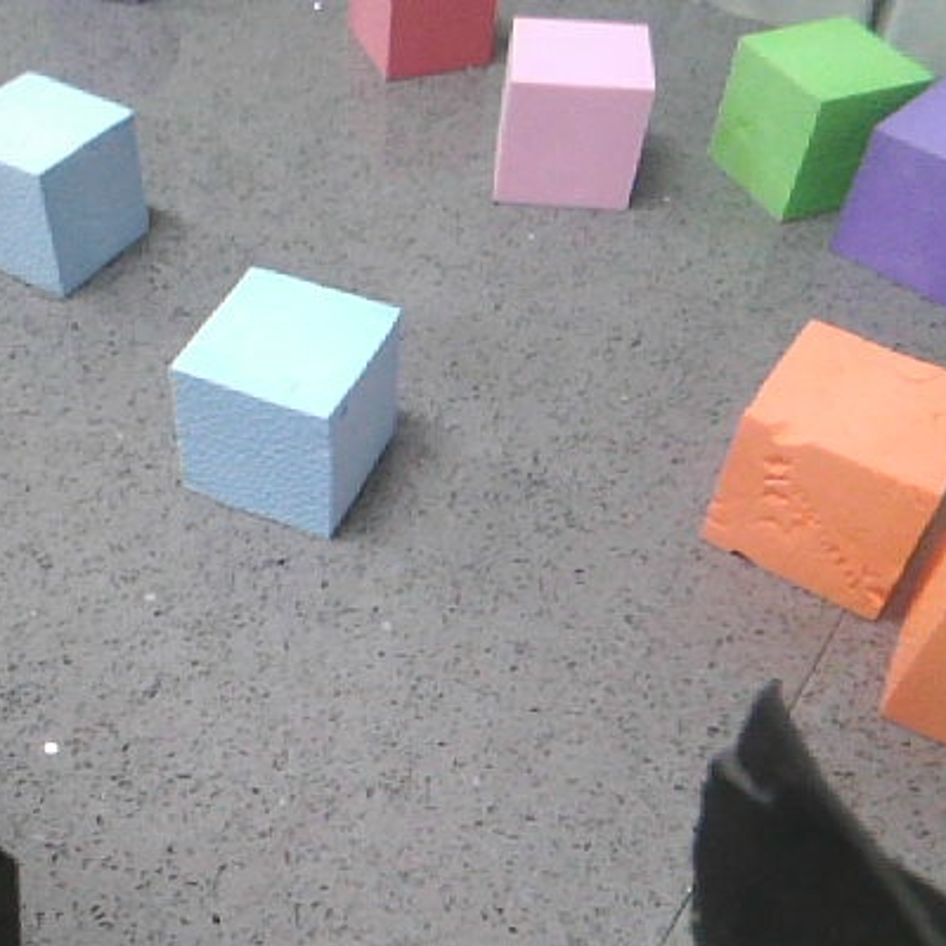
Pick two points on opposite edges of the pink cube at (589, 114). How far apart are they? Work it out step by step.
True size ≈ 6.2 cm
Edge pixels: (502, 108), (646, 119)
Size in pixels = sqrt((646 - 502)^2 + (119 - 108)^2) = 144 px
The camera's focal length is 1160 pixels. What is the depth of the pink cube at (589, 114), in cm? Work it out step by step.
Distance from the camera = focal length * true size / size in pixels = 1160 * 6.2 / 144 = 49.9 cm
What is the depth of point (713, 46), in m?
0.651
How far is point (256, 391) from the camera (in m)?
0.376
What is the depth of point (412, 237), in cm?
53.2
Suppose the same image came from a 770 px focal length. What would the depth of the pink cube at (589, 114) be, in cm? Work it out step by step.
Distance from the camera = focal length * true size / size in pixels = 770 * 6.2 / 144 = 33.2 cm
